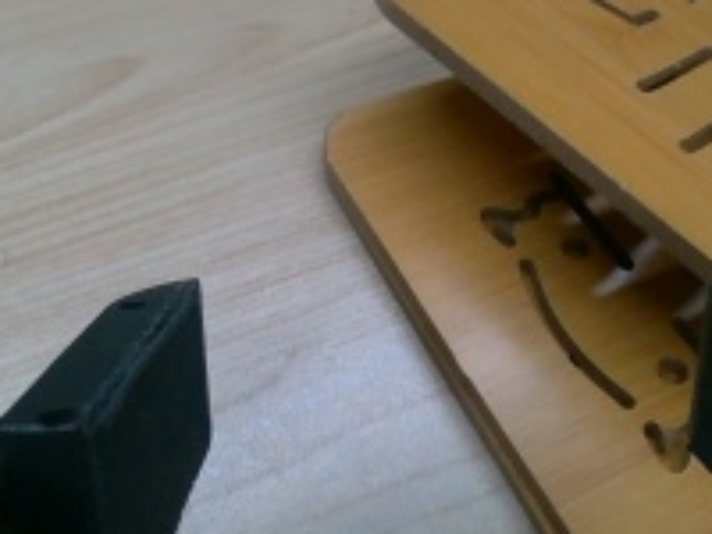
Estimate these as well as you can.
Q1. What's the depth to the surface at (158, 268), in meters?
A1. 0.157 meters

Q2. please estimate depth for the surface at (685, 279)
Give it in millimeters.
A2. 155 millimeters

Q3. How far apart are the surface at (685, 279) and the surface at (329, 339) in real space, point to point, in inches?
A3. 2.9 inches

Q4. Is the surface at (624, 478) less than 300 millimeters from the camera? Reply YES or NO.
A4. YES

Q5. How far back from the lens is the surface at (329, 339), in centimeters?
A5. 15.0 centimeters

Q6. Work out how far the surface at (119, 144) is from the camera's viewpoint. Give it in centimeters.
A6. 17.6 centimeters

